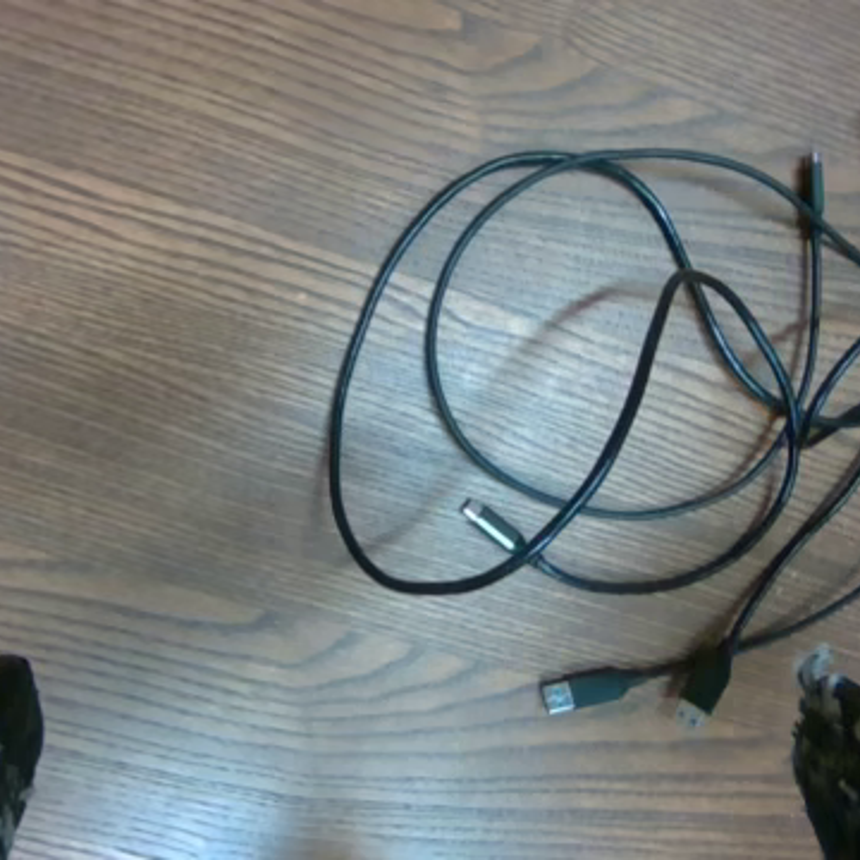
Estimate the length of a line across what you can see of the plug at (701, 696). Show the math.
Physical size: about 3.9 cm
Endpoints: (691, 728), (717, 648)
Size in the image = sqrt((717 - 691)^2 + (728 - 648)^2) = 84 px
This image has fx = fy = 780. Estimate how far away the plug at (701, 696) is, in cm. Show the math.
Depth = focal length * physical size / size in the image = 780 * 3.9 / 84 = 36.2 cm
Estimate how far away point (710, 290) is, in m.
0.375
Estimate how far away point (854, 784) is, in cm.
8.3
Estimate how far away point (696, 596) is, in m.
0.378
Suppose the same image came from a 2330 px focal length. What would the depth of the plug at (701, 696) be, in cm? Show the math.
Depth = focal length * physical size / size in the image = 2330 * 3.9 / 84 = 108.2 cm
